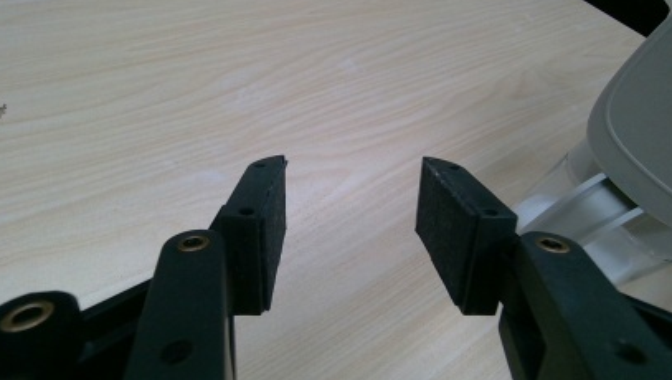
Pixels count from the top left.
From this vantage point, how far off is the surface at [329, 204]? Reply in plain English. Somewhere near 23.7 cm.
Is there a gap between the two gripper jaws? Yes, the two jaws are apart with a gap between them.
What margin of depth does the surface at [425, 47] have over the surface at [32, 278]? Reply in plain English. Something like 19.2 cm.
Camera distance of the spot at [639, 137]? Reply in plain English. About 14.1 cm from the camera.
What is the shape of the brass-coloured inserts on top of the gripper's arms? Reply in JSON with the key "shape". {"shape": "ring"}
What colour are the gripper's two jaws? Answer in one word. Black
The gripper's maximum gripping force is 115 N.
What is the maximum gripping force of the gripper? The gripper's maximum gripping force is 115 N.
